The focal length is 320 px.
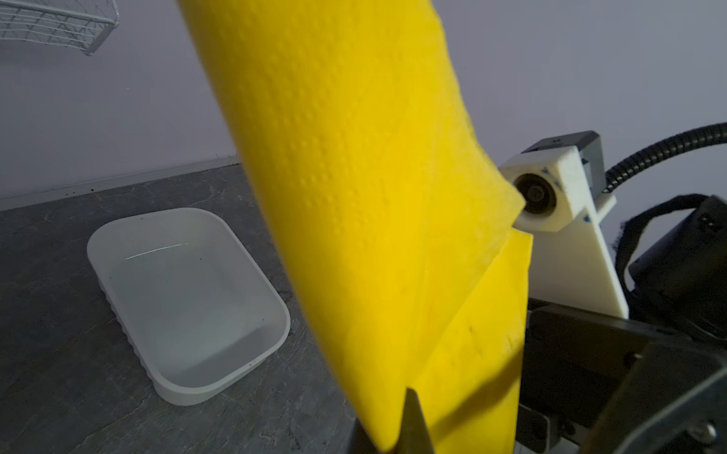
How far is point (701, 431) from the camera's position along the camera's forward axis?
3.73 inches

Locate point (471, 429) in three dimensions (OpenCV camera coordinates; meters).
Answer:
(0.039, 0.068, 0.112)

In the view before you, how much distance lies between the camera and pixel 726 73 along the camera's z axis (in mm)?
405

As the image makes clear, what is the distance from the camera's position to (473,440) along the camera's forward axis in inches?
4.42

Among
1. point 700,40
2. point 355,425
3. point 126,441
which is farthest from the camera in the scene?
point 700,40

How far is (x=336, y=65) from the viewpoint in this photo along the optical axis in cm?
4.8

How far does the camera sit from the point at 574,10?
46.8cm

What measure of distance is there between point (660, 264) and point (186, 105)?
2.176 feet

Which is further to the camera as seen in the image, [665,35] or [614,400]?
[665,35]

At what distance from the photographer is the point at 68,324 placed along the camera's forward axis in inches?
15.03

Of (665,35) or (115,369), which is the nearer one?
(115,369)

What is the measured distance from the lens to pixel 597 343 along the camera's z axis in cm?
12.9

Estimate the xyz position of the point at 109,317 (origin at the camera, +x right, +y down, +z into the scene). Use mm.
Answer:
(-307, 102, 404)

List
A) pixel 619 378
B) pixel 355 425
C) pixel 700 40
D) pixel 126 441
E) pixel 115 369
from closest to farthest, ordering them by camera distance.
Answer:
1. pixel 355 425
2. pixel 619 378
3. pixel 126 441
4. pixel 115 369
5. pixel 700 40

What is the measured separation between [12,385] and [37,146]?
0.291m

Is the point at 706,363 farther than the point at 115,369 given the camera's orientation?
No

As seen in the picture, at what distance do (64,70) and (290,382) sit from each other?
0.476 meters

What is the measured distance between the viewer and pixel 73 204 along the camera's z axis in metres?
0.482

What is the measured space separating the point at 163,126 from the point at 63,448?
0.444m

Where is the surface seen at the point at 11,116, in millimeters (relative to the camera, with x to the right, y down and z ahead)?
(-427, -125, 415)

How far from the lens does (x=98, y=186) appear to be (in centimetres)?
52.1

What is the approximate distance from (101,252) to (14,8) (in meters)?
0.249

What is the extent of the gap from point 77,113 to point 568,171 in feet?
1.965
